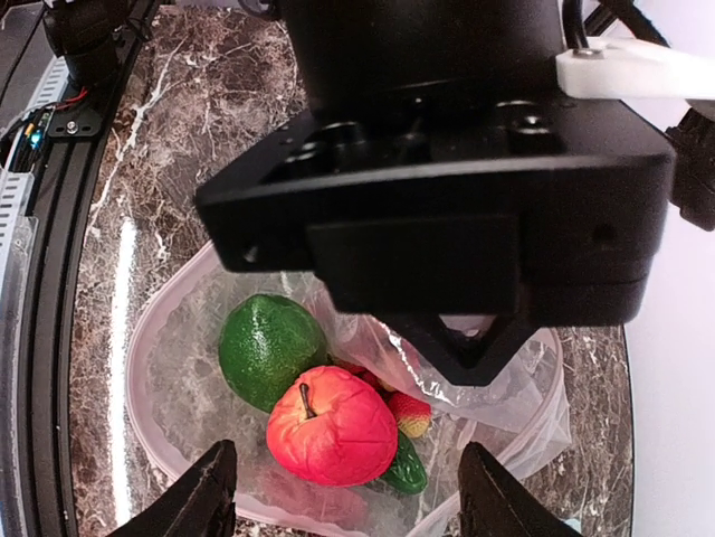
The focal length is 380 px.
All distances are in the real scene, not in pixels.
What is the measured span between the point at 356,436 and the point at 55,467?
0.958 ft

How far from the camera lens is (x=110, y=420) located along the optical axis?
27.4 cm

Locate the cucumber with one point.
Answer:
[402,468]

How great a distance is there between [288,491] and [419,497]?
0.130 metres

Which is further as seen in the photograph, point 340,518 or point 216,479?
point 340,518

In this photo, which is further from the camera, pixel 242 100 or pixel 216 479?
pixel 242 100

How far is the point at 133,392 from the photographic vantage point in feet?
0.948

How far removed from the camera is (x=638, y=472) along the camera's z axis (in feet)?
1.395

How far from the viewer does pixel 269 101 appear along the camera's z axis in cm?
41.9

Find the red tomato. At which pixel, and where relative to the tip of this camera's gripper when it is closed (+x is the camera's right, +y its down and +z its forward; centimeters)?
[332,425], offset (-0.8, 2.4, 8.3)

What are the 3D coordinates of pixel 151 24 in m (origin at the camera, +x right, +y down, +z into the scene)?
(-0.274, -0.342, 0.411)

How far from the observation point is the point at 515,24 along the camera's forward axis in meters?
0.044

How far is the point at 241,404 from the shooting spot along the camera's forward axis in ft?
1.032

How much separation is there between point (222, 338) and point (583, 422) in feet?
1.507

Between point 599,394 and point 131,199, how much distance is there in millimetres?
619

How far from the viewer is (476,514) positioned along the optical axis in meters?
0.078

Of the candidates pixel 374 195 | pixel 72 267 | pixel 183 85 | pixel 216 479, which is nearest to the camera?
pixel 374 195

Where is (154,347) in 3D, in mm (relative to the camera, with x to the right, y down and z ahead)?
(-171, 69, 306)

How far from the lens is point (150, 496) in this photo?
264 millimetres
